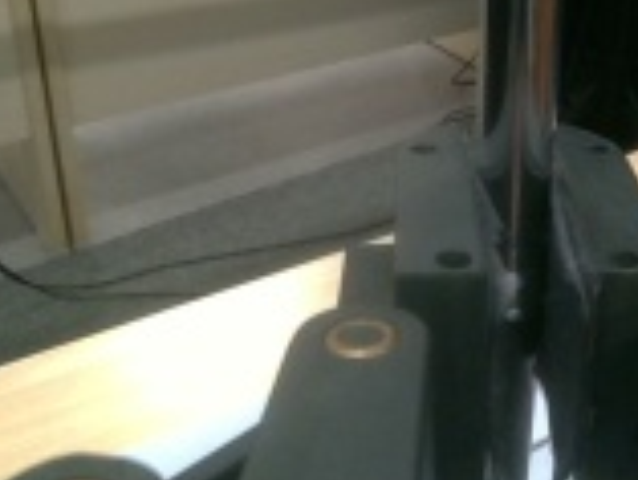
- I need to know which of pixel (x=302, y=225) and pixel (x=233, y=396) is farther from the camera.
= pixel (x=302, y=225)
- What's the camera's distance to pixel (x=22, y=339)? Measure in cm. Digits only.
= 147
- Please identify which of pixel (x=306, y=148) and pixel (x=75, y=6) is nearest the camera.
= pixel (x=75, y=6)
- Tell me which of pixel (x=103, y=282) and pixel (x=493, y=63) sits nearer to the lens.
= pixel (x=493, y=63)
